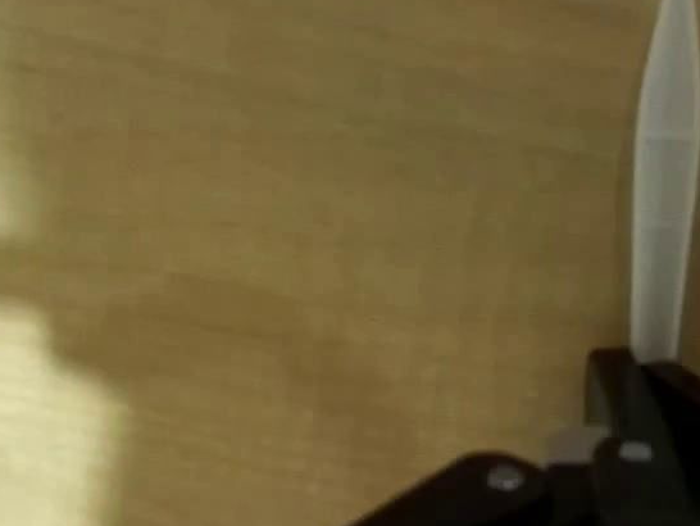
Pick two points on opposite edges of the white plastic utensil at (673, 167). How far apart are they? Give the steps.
True size ≈ 1.1 cm
Endpoints: (633, 164), (698, 169)
Size in the image = √((698 − 633)² + (169 − 164)²) = 65 px
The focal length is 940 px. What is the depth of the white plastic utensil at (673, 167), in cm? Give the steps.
Depth = focal length × true size / size in the image = 940 × 1.1 / 65 = 15.9 cm
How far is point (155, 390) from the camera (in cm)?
19.3
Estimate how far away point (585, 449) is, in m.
0.142
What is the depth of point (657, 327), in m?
0.168
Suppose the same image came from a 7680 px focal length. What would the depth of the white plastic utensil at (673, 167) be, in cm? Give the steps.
Depth = focal length × true size / size in the image = 7680 × 1.1 / 65 = 130.0 cm
